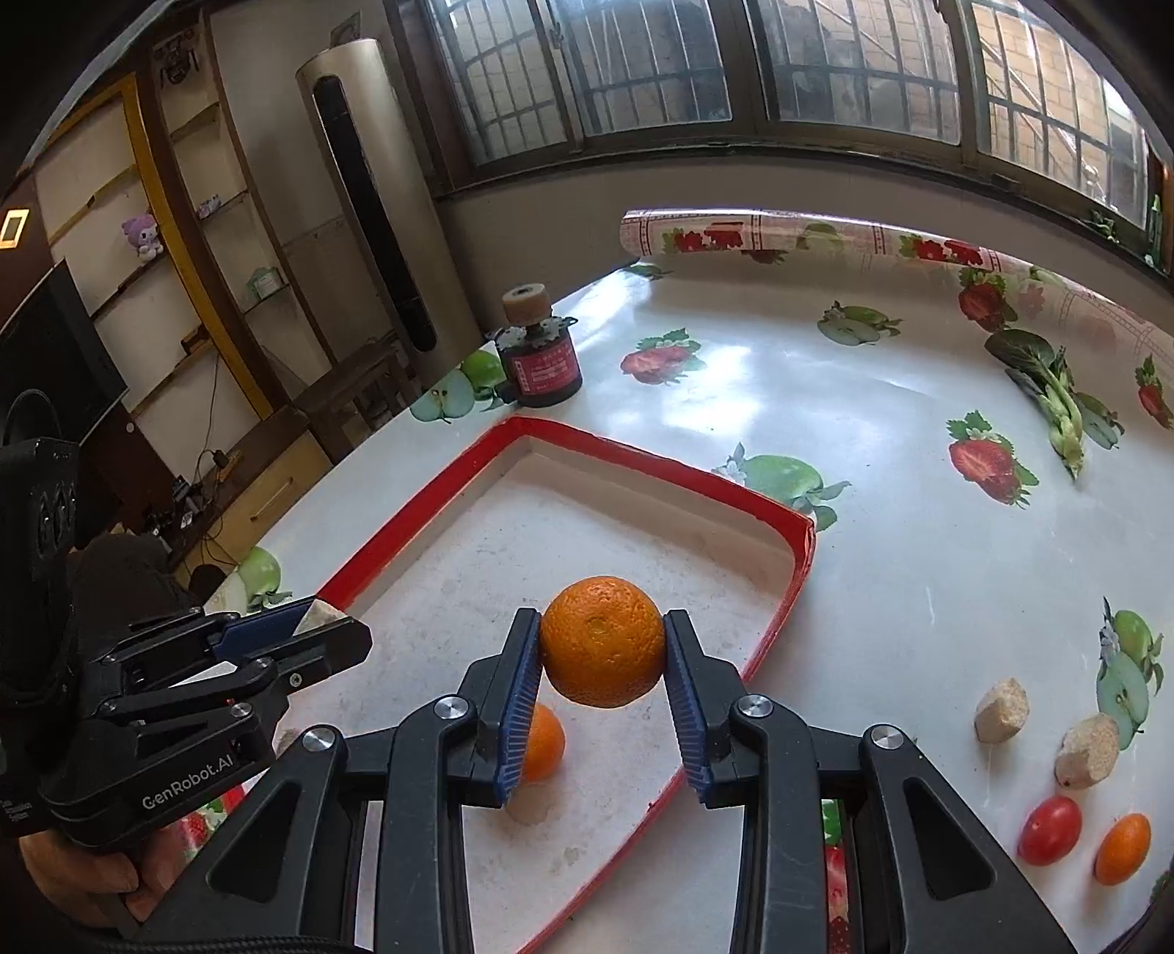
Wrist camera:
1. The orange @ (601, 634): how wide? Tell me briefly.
In reality, the orange @ (601, 634) is 3.0 cm wide.
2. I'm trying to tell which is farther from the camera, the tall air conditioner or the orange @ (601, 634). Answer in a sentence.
Seen from the camera, of the tall air conditioner and the orange @ (601, 634) the further one is the tall air conditioner.
